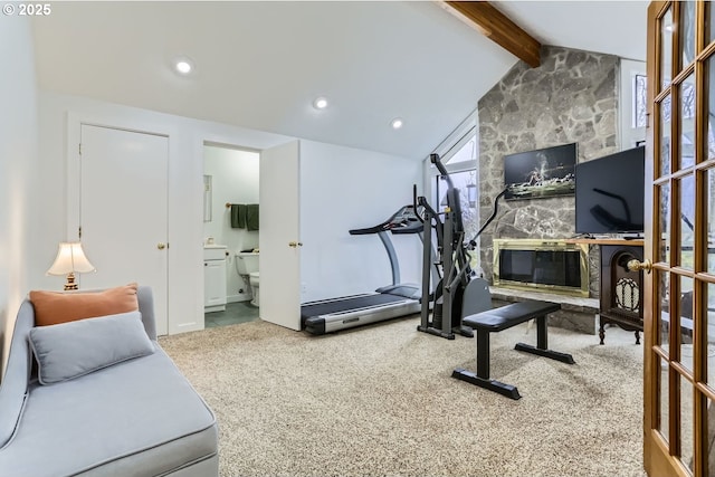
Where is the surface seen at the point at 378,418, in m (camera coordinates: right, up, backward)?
(0.11, -0.99, -2.04)

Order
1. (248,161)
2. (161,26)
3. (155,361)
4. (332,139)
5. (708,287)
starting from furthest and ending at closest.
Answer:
(248,161), (332,139), (161,26), (155,361), (708,287)

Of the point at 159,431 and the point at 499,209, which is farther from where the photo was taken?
the point at 499,209

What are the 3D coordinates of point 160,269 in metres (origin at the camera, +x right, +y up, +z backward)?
(-1.99, -0.32, -3.73)

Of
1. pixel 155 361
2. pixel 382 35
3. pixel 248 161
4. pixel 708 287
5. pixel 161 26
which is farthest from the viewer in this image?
pixel 248 161

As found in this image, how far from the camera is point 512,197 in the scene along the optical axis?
4770 mm

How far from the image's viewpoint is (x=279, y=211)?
416 cm

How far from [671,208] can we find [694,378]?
0.56 metres

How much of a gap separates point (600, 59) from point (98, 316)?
16.7ft

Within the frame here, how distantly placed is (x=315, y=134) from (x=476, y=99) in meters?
2.31

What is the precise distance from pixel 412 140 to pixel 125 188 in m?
3.72

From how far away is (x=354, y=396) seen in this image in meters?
2.33

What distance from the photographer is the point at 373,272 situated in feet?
17.9

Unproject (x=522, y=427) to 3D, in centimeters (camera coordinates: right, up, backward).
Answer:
(86, -99, -194)

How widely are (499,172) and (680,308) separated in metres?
3.94

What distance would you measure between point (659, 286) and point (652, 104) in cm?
71

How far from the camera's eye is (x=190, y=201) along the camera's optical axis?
12.8 feet

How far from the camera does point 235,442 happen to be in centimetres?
182

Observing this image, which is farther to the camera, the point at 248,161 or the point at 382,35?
the point at 248,161

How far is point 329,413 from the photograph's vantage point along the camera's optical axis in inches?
82.7

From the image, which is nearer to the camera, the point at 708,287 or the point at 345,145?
the point at 708,287

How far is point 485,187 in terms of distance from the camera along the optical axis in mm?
5094

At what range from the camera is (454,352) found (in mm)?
3152
